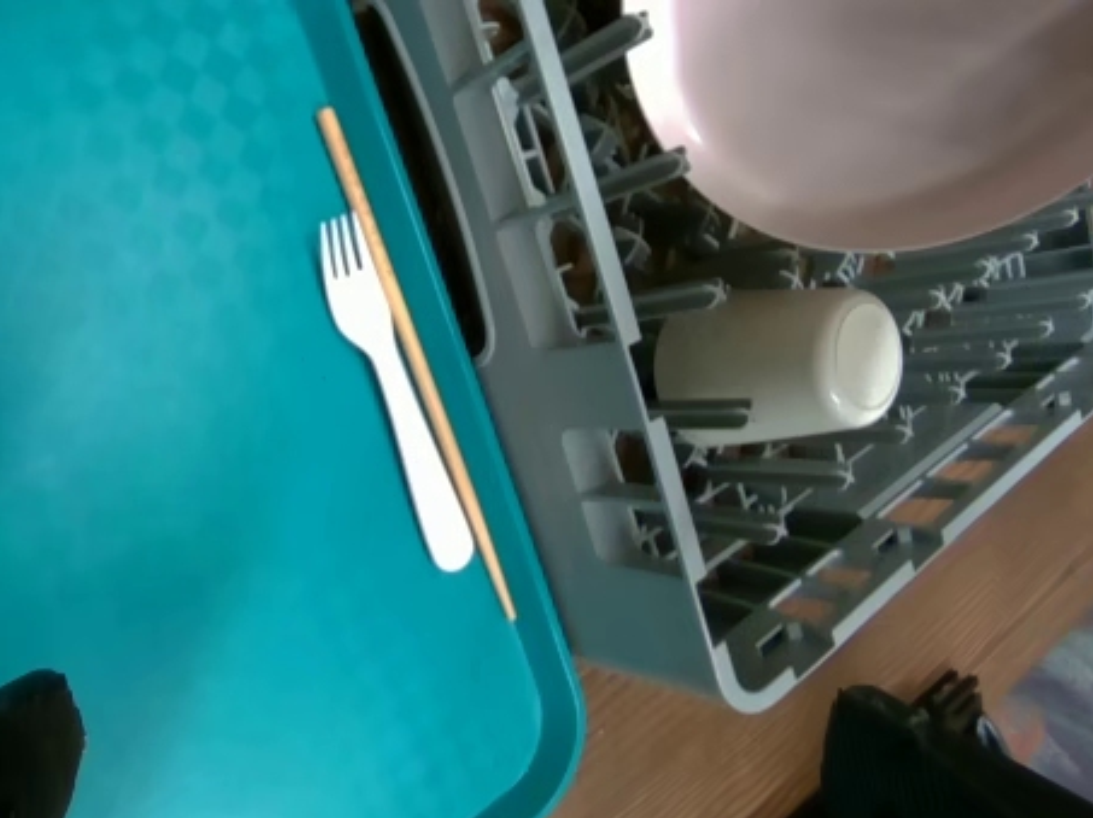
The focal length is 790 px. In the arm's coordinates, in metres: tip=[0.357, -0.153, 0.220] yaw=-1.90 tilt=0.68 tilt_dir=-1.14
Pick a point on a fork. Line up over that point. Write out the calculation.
Fork: pixel (358, 300)
Where the gripper would land: (140, 523)
Gap right in the picture ~ 0.083 m
Gap up in the picture ~ 0.090 m
Picture right, in the arm's axes = (cos(yaw), sin(yaw)) = (cos(-1.90), sin(-1.90)) = (-0.323, -0.946)
Picture up, in the arm's axes = (-sin(yaw), cos(yaw)) = (0.946, -0.323)
Move = gap right * picture right + gap up * picture up = 0.083 * (-0.323, -0.946) + 0.090 * (0.946, -0.323) = (0.058, -0.108) m
Target = tip + move = (0.357, -0.153) + (0.058, -0.108) = (0.415, -0.261) m
Distance to move = sqrt(0.058**2 + (-0.108)**2) = 0.123 m
Lined up already (within 0.02 m)? 0.123 >= 0.02, so no
